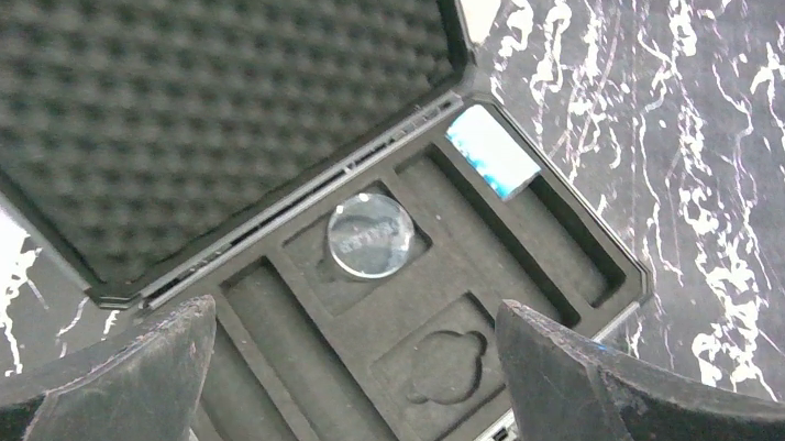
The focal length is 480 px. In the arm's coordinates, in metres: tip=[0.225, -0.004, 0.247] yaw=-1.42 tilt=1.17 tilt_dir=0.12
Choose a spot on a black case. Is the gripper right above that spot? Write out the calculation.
Black case: pixel (169, 117)
Where the gripper would land: (337, 356)
Offset right in the image ≈ -0.114 m
Offset up in the image ≈ 0.148 m
Image right, in the arm's axes = (cos(yaw), sin(yaw)) = (cos(-1.42), sin(-1.42)) = (0.150, -0.989)
Image up, in the arm's axes = (-sin(yaw), cos(yaw)) = (0.989, 0.150)
Move = offset right × image right + offset up × image up = -0.114 × (0.150, -0.989) + 0.148 × (0.989, 0.150) = (0.129, 0.135) m
New position = tip + move = (0.225, -0.004) + (0.129, 0.135) = (0.354, 0.131) m
Length of the move = √(0.129² + 0.135²) = 0.187 m
Lined up (within 0.02 m)? 0.187 ≥ 0.02, so no
